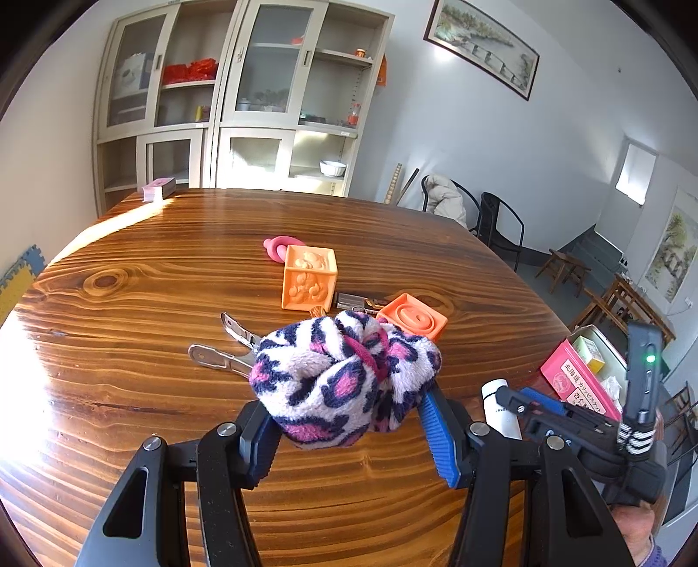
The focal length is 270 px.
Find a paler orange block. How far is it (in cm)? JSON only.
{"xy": [309, 268], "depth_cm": 26.5}
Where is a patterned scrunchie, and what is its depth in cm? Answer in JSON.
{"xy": [333, 380], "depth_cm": 8.2}
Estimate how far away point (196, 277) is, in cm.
29.3
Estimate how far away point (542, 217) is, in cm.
249.8
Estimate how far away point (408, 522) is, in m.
0.139
